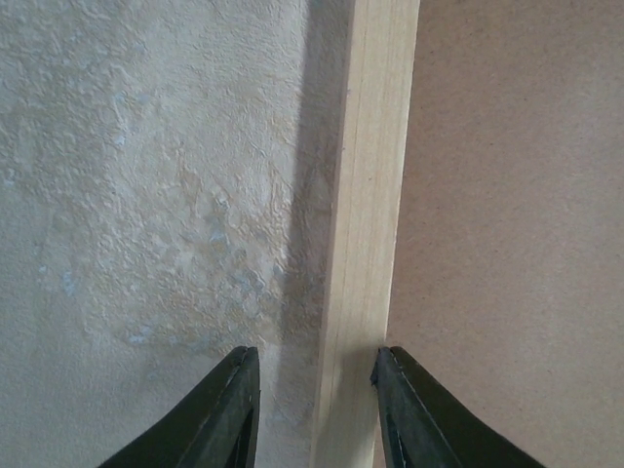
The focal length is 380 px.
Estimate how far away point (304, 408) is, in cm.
11.0
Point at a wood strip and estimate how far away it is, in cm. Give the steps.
Position in the image: (382, 28)
Edges: (332, 230), (395, 236)
Size in the image = √((395 - 332)² + (236 - 230)²) = 63 px
Actual size ≈ 1.7 cm
Distance = focal length · actual size / size in the image = 380 · 1.7 / 63 = 10.3 cm
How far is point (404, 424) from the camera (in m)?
0.074
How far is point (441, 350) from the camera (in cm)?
10.9
